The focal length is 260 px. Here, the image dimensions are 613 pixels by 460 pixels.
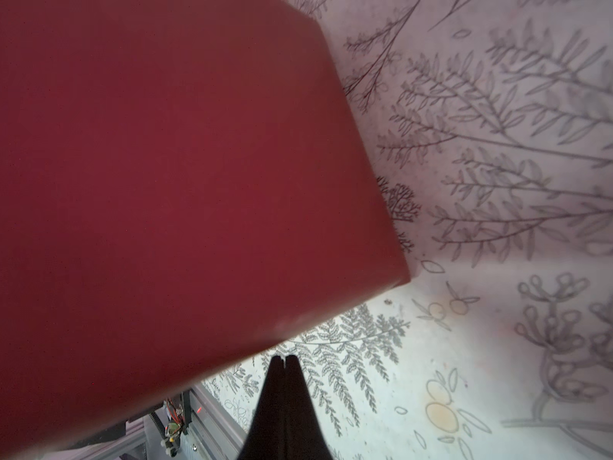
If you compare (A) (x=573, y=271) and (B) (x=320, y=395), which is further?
(B) (x=320, y=395)

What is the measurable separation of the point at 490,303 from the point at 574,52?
0.078 m

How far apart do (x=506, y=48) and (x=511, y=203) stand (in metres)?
0.049

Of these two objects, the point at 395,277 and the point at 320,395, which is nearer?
the point at 395,277

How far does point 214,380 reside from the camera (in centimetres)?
29.8

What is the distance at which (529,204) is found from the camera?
0.299 ft

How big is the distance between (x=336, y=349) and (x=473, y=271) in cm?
8.8

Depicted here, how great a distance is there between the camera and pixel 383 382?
0.137 m

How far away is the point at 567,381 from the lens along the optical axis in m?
0.089

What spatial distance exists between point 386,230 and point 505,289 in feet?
0.148

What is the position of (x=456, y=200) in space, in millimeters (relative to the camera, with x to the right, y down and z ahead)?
(58, -11, 106)

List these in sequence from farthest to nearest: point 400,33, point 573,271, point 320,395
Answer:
point 320,395 → point 400,33 → point 573,271

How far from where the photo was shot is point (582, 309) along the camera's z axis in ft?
0.281

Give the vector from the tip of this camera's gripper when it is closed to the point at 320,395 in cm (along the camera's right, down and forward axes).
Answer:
(1.7, 5.2, 7.7)

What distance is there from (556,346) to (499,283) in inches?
0.87

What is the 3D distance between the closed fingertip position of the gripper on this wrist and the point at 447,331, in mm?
70

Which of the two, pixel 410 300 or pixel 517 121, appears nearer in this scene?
pixel 517 121

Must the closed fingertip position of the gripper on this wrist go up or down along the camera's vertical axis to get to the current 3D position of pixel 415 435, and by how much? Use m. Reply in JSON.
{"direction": "down", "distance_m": 0.042}

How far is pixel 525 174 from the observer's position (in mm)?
91

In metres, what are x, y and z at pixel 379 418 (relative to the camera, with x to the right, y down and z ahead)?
(0.038, 0.092, 0.141)

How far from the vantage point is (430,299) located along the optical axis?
0.116m

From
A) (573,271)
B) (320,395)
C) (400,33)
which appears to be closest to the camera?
(573,271)

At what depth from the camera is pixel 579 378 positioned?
87 millimetres

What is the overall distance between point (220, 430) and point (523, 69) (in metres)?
0.379

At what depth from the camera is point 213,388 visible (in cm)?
30.2

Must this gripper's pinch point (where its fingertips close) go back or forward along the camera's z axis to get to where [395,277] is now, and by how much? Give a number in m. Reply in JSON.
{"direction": "forward", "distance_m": 0.019}

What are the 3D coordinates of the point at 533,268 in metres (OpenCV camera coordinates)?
(0.075, 0.012, 0.092)
